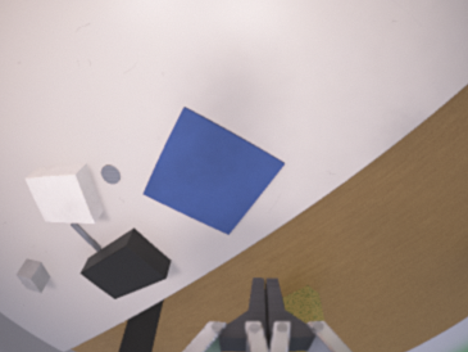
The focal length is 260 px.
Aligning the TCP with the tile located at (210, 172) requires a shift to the left.
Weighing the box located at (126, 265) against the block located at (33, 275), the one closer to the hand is the box.
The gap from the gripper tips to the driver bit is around 289 millimetres.
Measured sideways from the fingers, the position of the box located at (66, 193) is 209 millimetres to the left.
